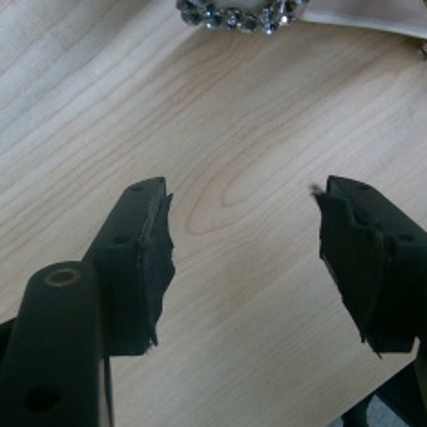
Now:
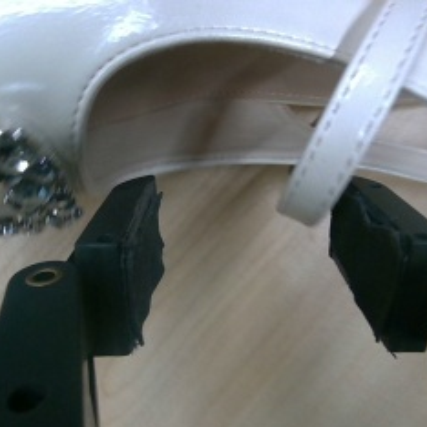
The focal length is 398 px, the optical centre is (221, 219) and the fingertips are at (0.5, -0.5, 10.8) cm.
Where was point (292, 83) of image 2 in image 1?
out of view
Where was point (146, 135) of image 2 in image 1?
out of view
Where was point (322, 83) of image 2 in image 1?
out of view
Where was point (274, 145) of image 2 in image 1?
[415, 22]
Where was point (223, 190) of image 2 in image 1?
[352, 61]
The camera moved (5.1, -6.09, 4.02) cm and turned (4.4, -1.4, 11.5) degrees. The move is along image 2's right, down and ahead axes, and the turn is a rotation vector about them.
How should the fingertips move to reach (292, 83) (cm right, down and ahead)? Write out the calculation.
Match in image 1: out of view, so can't triangulate
Estimated depth: about 13.0 cm
Right of the camera = (x - centre x) * depth / focal length = (292 - 221) * 13.0 / 398 = 2.3 cm
Down from the camera = (y - centre y) * depth / focal length = (83 - 219) * 13.0 / 398 = -4.4 cm
Offset = (right, down, depth) - fingertips = (2.3, -4.4, 13.0) - (0.5, -0.5, 10.8) = (1.8, -3.9, 2.2) cm
Would the fingertips close on that exact spot? no
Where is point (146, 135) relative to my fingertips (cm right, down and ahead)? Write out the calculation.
Match in image 1: out of view, so can't triangulate
Estimated depth: about 12.8 cm
Right of the camera = (x - centre x) * depth / focal length = (146 - 221) * 12.8 / 398 = -2.4 cm
Down from the camera = (y - centre y) * depth / focal length = (135 - 219) * 12.8 / 398 = -2.7 cm
Offset = (right, down, depth) - fingertips = (-2.4, -2.7, 12.8) - (0.5, -0.5, 10.8) = (-2.9, -2.2, 2.0) cm
Would the fingertips close on that exact spot? no
